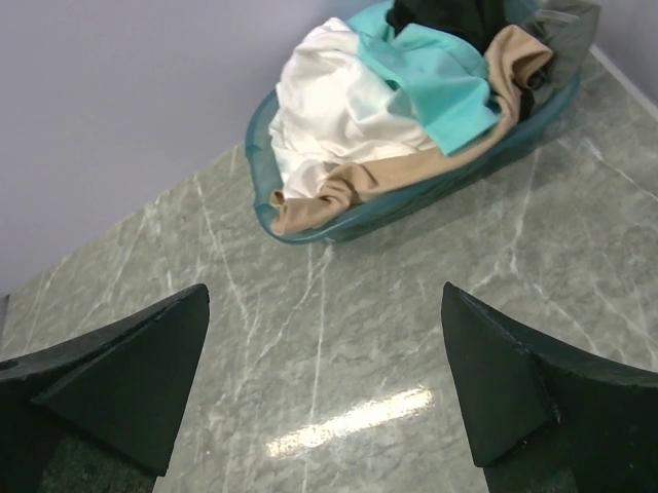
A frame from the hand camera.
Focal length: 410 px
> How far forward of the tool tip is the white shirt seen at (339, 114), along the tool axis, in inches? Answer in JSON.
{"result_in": 11.7}
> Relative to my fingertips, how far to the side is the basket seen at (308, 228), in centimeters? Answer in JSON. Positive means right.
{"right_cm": -2.5}
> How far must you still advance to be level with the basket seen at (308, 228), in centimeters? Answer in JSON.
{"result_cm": 19.7}
